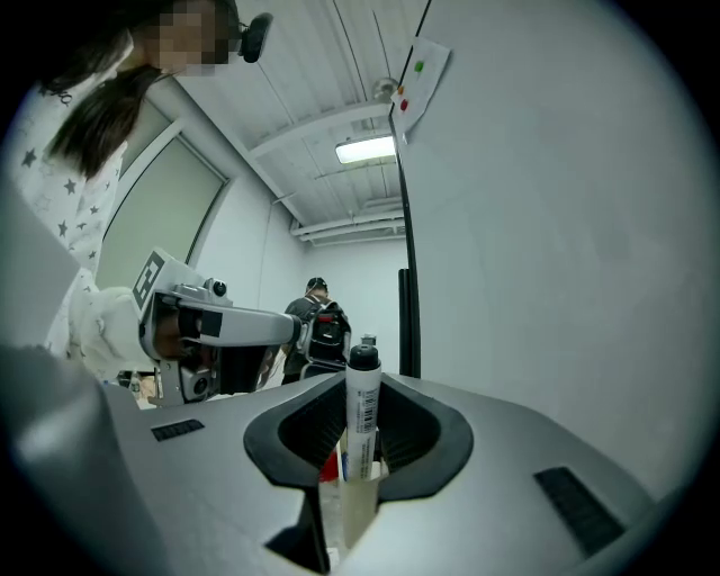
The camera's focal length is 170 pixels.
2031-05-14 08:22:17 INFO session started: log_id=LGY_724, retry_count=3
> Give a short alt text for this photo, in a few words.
Wrist camera view of a gripper indoors
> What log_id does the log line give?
LGY_724
> So how far away from us is the spot at (332, 295) in this picture (meters)? Round it.
2.3 m
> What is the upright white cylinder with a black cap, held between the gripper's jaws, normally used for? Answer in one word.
Writing
> checking depth order, the spot at (237, 162) or the marker seen at (361, 415) nearer the camera?
the marker seen at (361, 415)
> Looking at this photo, what's the depth of the spot at (227, 223) (meters)? Round it.
1.4 m
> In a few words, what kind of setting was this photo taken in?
An indoor room with white walls
